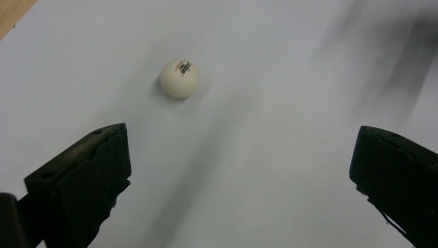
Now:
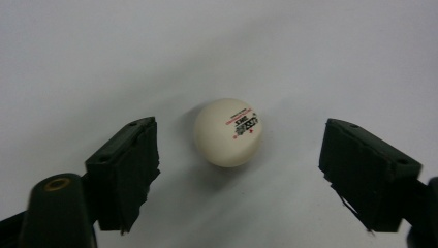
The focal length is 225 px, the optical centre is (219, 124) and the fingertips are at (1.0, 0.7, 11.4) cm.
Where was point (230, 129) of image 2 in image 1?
[178, 73]
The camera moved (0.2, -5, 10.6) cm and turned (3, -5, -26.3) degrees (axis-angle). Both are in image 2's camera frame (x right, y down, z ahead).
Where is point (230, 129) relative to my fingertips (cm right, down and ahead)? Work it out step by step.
Match in image 1: (178, 73)
Lens distortion: small
Without the rotation = (178, 73) rotated by (-3, 5, 26.3) degrees = (221, 77)
Shift in y = 77 - 129 = -52 px
Pixels from centre = 77 - 124 = -47 px
Depth = (focal length × move down - pixels from centre × move ahead) / shift = (225 × (-5) - (-47) × 10.6) / (-52) = (-1125 - (-498.2)) / (-52) = -626.8 / (-52) = 12.1 cm
Right of the camera = (x - centre x) × depth / focal length = (230 - 219) × 12.1 / 225 = 0.6 cm
Down from the camera = (y - centre y) × depth / focal length = (129 - 124) × 12.1 / 225 = 0.3 cm
From the fingertips = (right, down, depth) - fingertips = (0.6, 0.3, 12.1) - (1.0, 0.7, 11.4) = (-0.4, -0.4, 0.7) cm
Between the fingers? maybe
